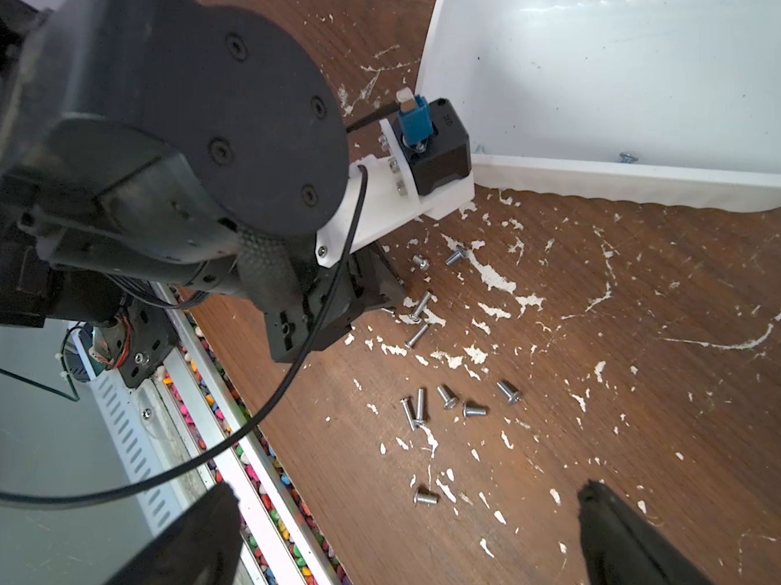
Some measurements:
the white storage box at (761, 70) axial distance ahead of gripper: 21.1 centimetres.
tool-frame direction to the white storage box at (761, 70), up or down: Up.
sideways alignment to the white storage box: 22.0 centimetres right.
